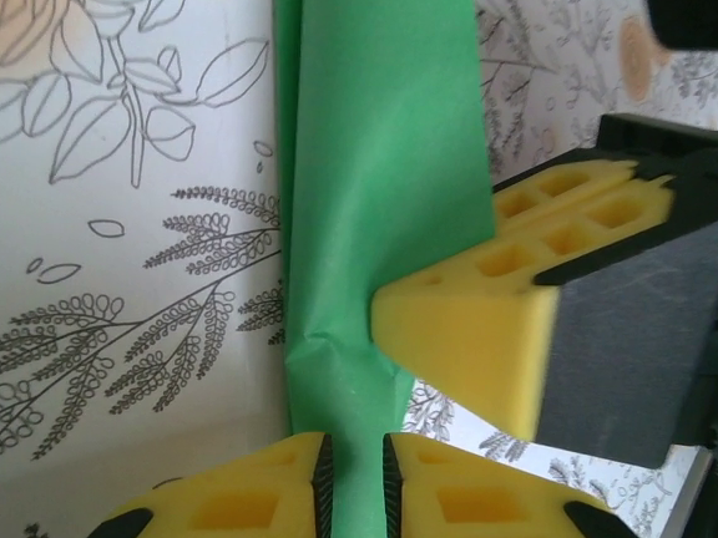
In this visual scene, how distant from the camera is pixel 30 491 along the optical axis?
73 mm

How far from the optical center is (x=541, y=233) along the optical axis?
0.100m

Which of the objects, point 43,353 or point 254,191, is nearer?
point 43,353

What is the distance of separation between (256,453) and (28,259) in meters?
0.047

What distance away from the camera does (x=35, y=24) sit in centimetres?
7.3

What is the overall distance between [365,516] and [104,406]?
0.201ft

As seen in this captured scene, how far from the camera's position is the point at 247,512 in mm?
71

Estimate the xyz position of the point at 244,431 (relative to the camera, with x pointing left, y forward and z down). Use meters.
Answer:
(0.023, 0.098, 0.033)

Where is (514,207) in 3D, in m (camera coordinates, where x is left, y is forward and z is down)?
(-0.038, 0.120, -0.015)

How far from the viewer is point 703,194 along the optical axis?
0.288 ft

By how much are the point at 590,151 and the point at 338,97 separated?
0.072 meters

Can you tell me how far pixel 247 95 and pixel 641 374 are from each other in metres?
0.093

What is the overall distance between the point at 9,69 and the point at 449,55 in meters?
0.074

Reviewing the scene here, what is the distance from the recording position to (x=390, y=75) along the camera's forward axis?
9.2cm

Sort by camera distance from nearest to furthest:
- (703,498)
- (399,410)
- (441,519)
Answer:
1. (441,519)
2. (399,410)
3. (703,498)

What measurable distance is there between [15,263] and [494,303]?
3.06 inches

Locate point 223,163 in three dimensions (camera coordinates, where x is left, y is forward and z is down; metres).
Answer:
(0.026, 0.094, -0.020)

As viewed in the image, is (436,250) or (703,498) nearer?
(436,250)

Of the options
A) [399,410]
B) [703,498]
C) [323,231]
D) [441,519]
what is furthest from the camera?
[703,498]

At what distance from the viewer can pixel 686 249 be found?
81 millimetres

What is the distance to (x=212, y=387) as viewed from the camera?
9.3 centimetres

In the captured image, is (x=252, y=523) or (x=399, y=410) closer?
(x=252, y=523)

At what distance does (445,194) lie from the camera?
0.102 meters
